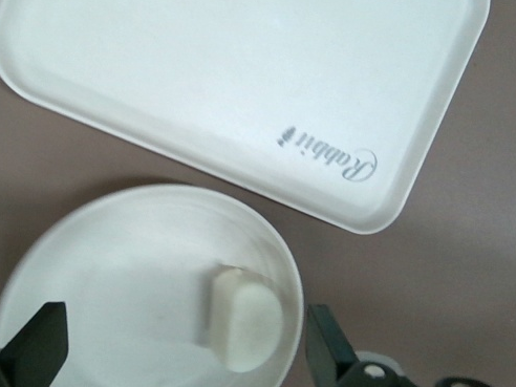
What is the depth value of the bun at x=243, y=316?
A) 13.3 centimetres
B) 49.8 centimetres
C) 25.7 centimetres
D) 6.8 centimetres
C

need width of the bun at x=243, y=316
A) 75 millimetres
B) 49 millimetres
B

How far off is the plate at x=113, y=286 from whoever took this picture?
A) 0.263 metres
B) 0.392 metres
A

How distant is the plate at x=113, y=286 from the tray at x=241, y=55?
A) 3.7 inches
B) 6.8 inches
B

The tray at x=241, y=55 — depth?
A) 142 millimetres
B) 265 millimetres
B

